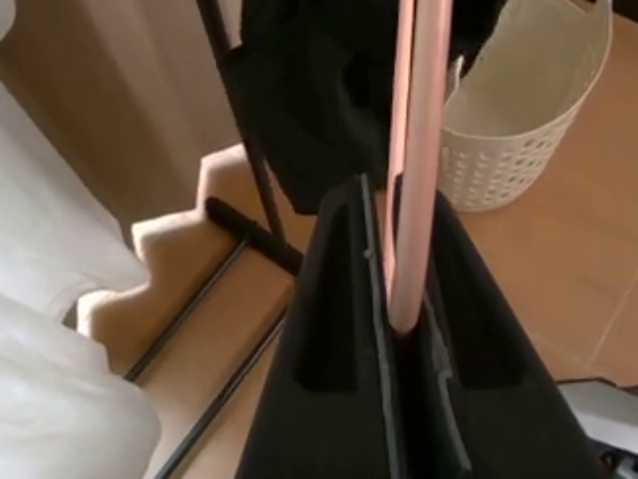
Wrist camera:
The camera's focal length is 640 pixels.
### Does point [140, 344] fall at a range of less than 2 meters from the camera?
yes

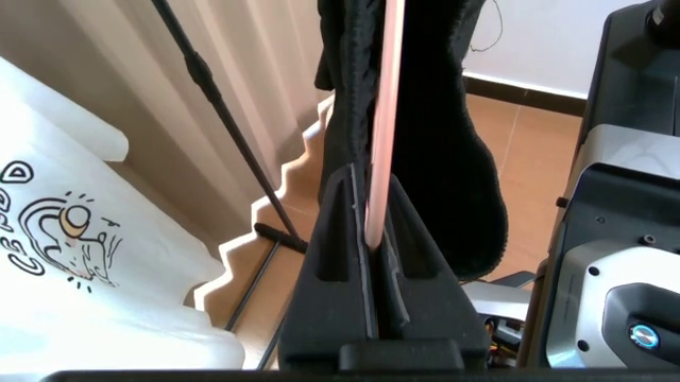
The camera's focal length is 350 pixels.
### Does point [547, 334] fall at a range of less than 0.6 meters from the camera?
yes

